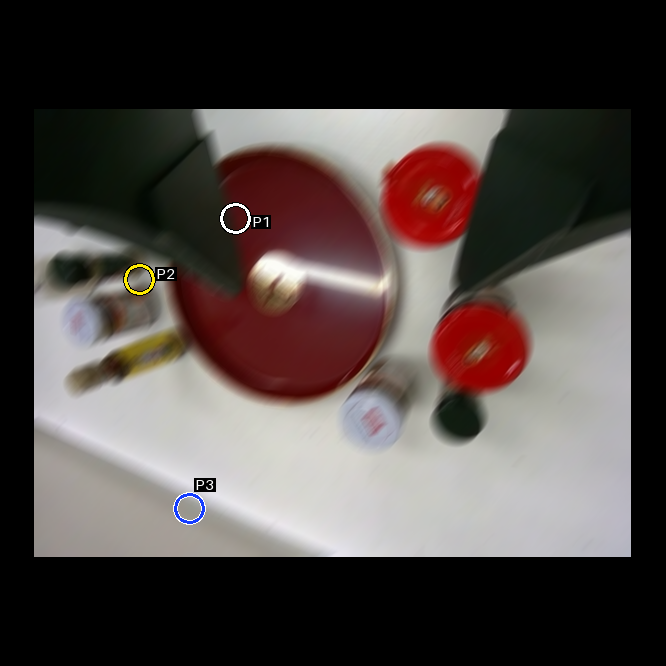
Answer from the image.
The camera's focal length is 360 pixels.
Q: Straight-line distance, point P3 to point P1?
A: about 48.8 centimeters
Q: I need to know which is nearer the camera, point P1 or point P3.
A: point P1
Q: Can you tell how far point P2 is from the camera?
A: about 53.1 centimeters
